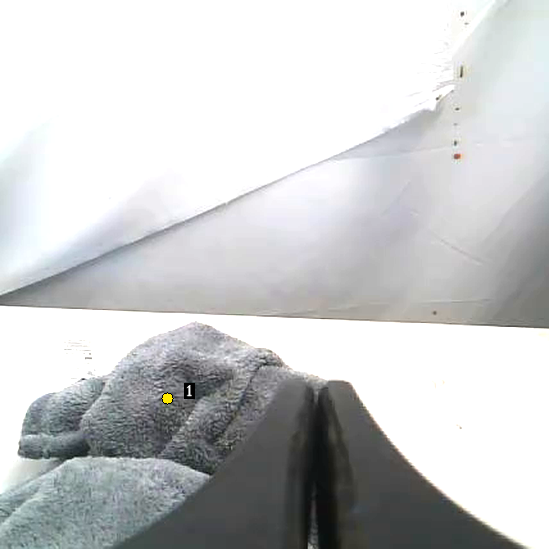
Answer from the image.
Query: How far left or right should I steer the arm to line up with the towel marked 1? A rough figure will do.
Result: Approximately 93 mm to the left.
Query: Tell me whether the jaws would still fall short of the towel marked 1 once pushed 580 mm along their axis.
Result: No.
